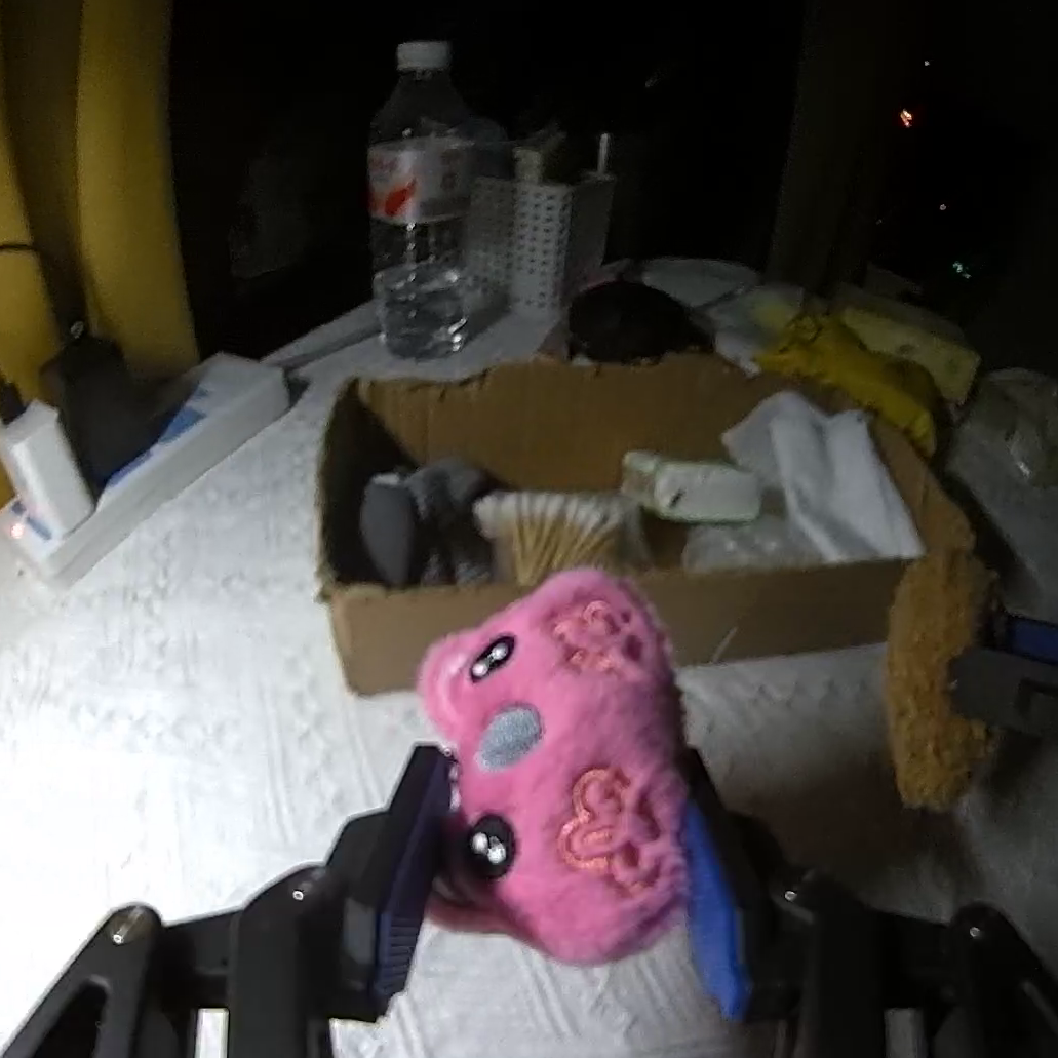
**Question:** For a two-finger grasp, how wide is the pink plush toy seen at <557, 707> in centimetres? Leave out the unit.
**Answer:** 3.7

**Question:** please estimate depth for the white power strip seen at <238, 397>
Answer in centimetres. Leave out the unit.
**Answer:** 31.5

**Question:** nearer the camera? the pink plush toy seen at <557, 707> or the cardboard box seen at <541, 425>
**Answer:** pink plush toy

